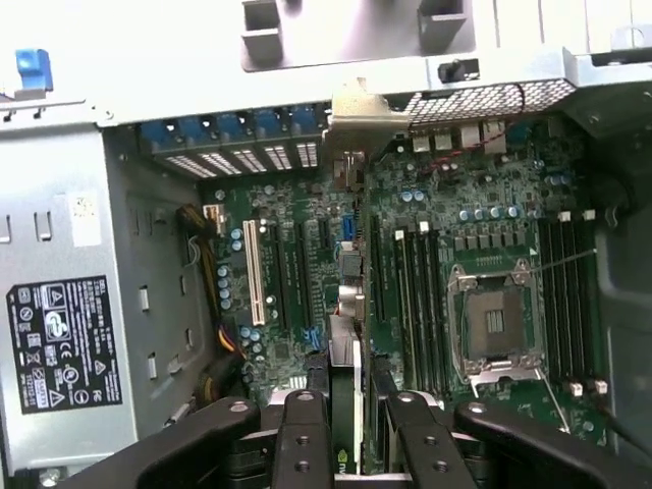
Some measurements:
1. Point (419, 223) from the case wall at (153, 92), distance? Reply in plain English.
The distance is about 21.5 centimetres.
2. Point (307, 262) from the gpu at (346, 392), distance? Reply in plain English.
The distance is about 20.5 centimetres.
3. Point (582, 258) from point (277, 342), distance? Reply in plain English.
The distance is about 26.8 centimetres.
